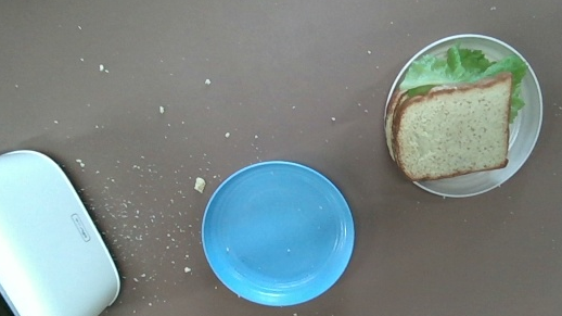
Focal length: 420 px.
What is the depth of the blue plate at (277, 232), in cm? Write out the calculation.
Real size: about 19.7 cm
Edges: (204, 215), (352, 252)
Apparent size = sqrt((352 - 204)^2 + (252 - 215)^2) = 153 px
Depth = focal length * real size / apparent size = 420 * 19.7 / 153 = 54.1 cm
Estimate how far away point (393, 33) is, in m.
0.51
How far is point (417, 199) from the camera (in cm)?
56.4
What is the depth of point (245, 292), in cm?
56.7
